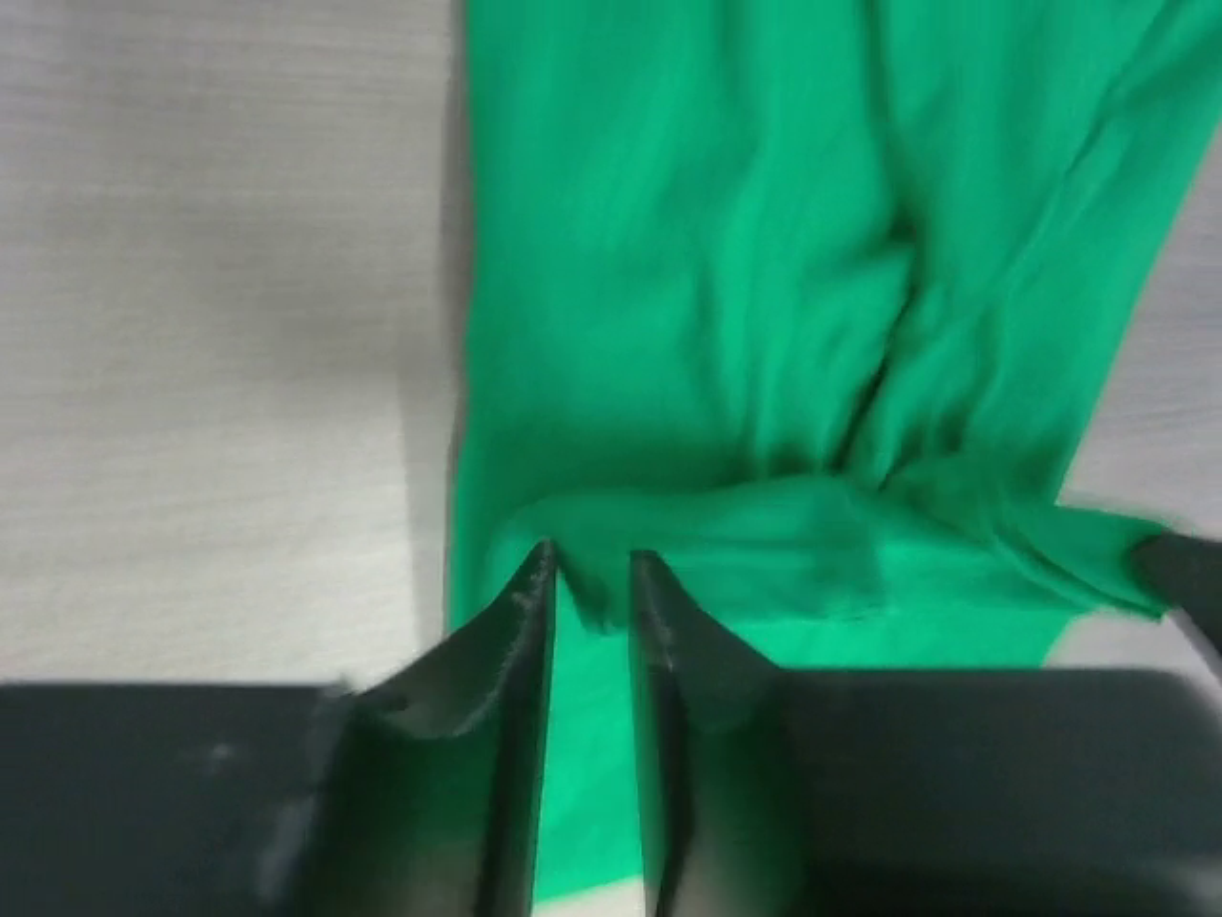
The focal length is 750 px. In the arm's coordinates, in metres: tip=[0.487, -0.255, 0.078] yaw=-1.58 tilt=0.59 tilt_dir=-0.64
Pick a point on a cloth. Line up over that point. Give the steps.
Cloth: at (812, 256)
Spot straight below the gripper: (523, 458)
Offset right in the picture: about 0.082 m
Offset up in the picture: about 0.047 m
Picture right, in the arm's axes = (cos(yaw), sin(yaw)) = (cos(-1.58), sin(-1.58)) = (-0.009, -1.000)
Picture up, in the arm's axes = (-sin(yaw), cos(yaw)) = (1.000, -0.009)
Move = offset right * picture right + offset up * picture up = 0.082 * (-0.009, -1.000) + 0.047 * (1.000, -0.009) = (0.046, -0.082) m
New position = tip + move = (0.487, -0.255) + (0.046, -0.082) = (0.533, -0.337) m
Length of the move = sqrt(0.046^2 + (-0.082)^2) = 0.094 m
Lined up to begin with (within 0.02 m)? 0.094 >= 0.02, so no
